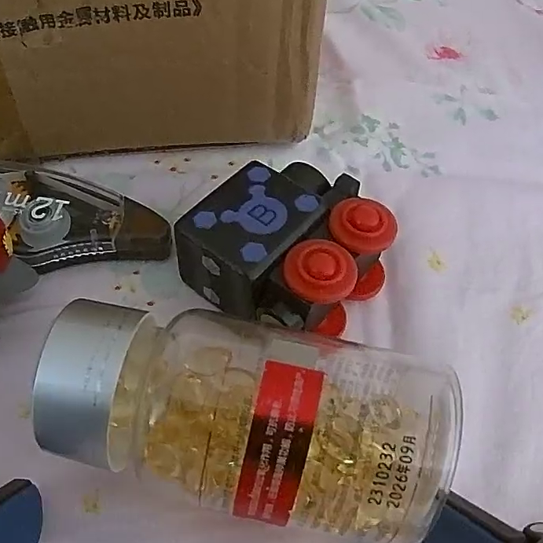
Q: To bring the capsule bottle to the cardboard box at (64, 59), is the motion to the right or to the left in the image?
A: left
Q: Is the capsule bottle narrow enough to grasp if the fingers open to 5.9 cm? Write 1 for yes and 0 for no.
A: 1
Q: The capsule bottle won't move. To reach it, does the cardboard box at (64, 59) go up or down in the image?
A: down
